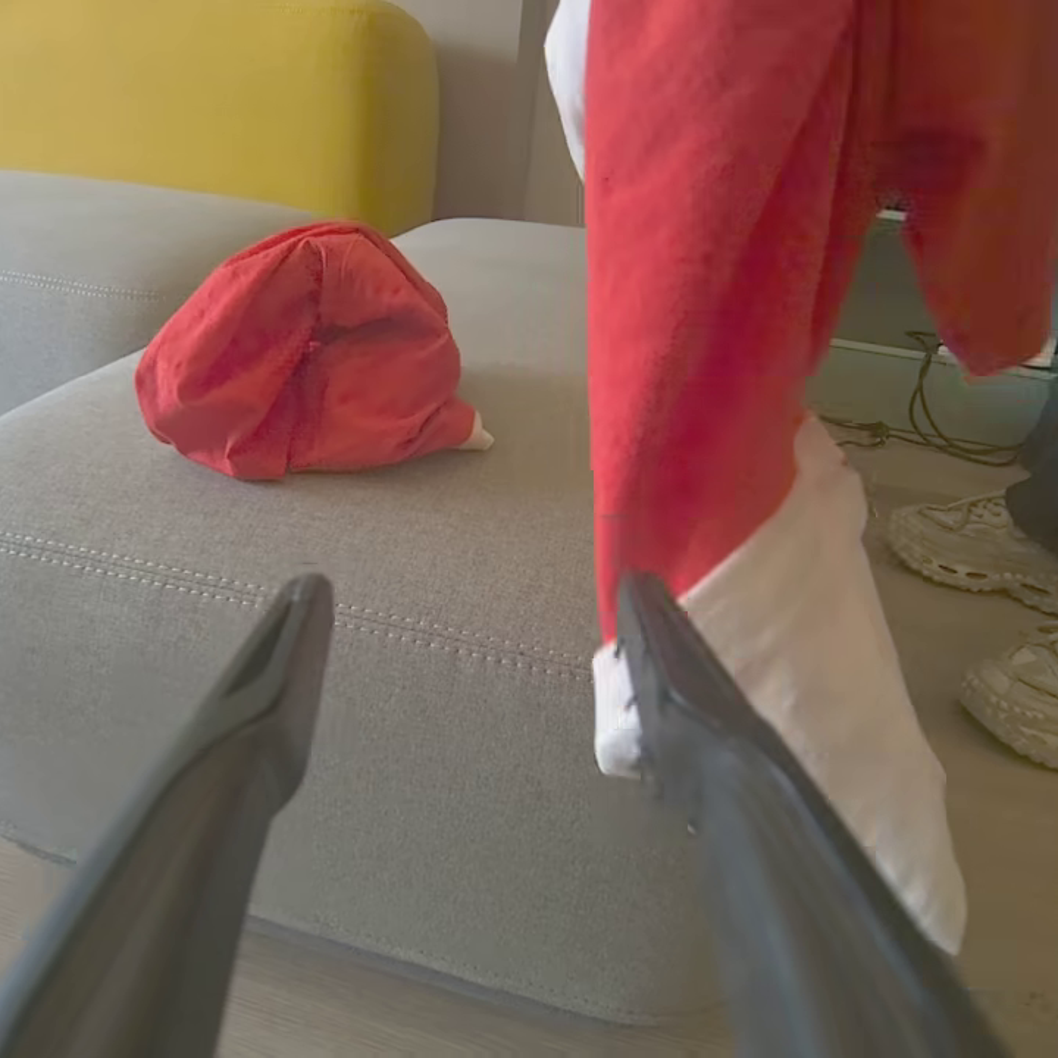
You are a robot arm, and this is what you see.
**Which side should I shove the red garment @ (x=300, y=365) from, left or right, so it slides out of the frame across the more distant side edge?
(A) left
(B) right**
A

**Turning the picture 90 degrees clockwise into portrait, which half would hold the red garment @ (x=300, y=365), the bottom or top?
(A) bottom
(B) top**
B

